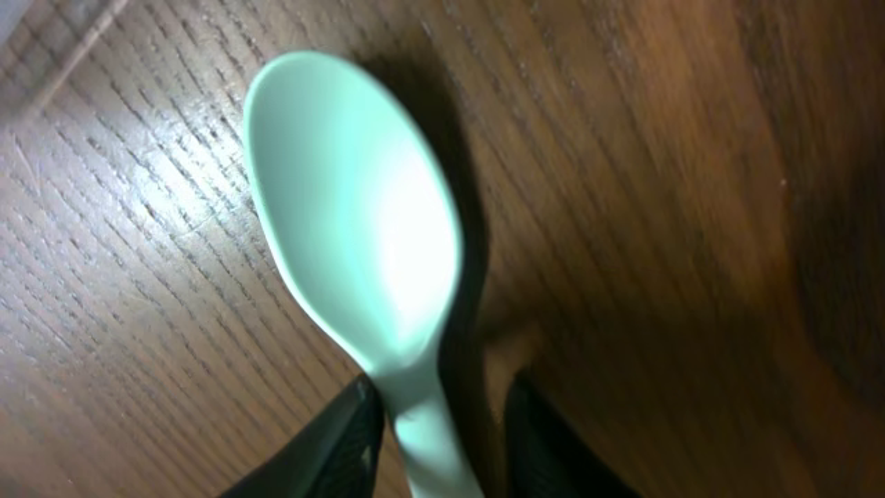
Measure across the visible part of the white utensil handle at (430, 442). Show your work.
Real span ≈ 1.3 cm
Edge pixels: (401, 454), (457, 433)
Span in pixels = sqrt((457 - 401)^2 + (454 - 433)^2) = 60 px
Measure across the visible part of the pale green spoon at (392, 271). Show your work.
Real span ≈ 3.4 cm
Edge pixels: (300, 304), (462, 247)
Span in pixels = sqrt((462 - 300)^2 + (304 - 247)^2) = 172 px
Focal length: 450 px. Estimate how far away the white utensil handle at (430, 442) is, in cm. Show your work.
Depth = focal length * real span / span in pixels = 450 * 1.3 / 60 = 9.8 cm
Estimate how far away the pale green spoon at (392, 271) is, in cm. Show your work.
Depth = focal length * real span / span in pixels = 450 * 3.4 / 172 = 8.9 cm
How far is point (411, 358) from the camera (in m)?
0.089
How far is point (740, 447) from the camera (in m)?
0.094
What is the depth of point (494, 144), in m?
0.076
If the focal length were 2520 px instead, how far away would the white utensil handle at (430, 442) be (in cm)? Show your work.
Depth = focal length * real span / span in pixels = 2520 * 1.3 / 60 = 54.6 cm
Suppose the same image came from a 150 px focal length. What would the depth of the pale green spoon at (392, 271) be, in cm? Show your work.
Depth = focal length * real span / span in pixels = 150 * 3.4 / 172 = 3.0 cm
